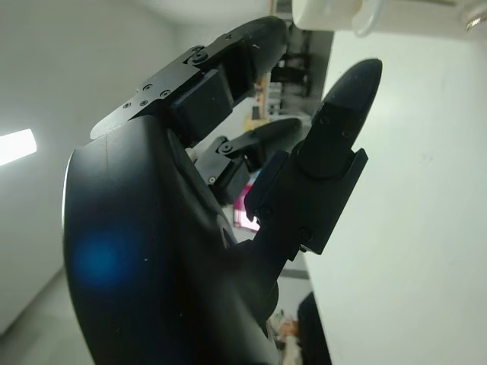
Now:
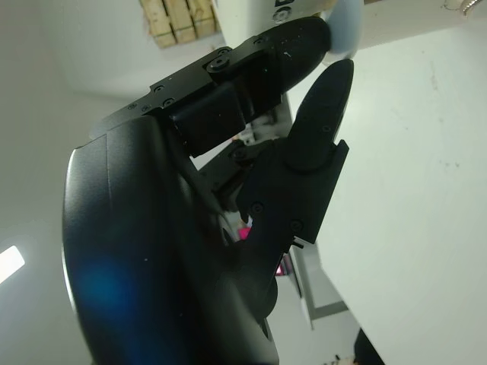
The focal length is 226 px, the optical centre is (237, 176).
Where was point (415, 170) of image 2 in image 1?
[403, 158]
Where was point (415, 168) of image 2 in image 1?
[403, 156]
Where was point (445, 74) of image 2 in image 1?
[455, 81]
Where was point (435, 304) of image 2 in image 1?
[375, 270]
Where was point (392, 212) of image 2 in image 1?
[372, 191]
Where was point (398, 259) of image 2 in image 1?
[361, 231]
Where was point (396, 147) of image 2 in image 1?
[397, 136]
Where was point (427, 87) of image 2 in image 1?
[439, 88]
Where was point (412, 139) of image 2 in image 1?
[411, 131]
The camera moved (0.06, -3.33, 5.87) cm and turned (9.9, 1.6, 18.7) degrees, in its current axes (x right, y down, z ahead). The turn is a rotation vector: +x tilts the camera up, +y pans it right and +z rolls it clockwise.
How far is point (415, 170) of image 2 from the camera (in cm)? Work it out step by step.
Match in image 1: (403, 158)
Lens distortion: small
Corrected for the turn = (403, 158) rotated by (-9.9, -1.6, -18.7) degrees = (383, 147)
Parallax in x = 383 − 415 = -32 px
Pixels from centre = 383 − 237 = 146 px
Depth = (focal length × move right − pixels from centre × move ahead) ÷ parallax = (226 × 0.06 − 146 × 5.87) ÷ (-32) = (13.56 − 857.02) ÷ (-32) = -843.46 ÷ (-32) = 26.4 cm
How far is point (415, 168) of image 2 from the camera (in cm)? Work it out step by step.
Match in image 1: (403, 156)
Lens distortion: small
Corrected for the turn = (403, 156) rotated by (-9.9, -1.6, -18.7) degrees = (382, 145)
Parallax in x = 382 − 415 = -33 px
Pixels from centre = 382 − 237 = 145 px
Depth = (focal length × move right − pixels from centre × move ahead) ÷ parallax = (226 × 0.06 − 145 × 5.87) ÷ (-33) = (13.56 − 851.15) ÷ (-33) = -837.59 ÷ (-33) = 25.4 cm
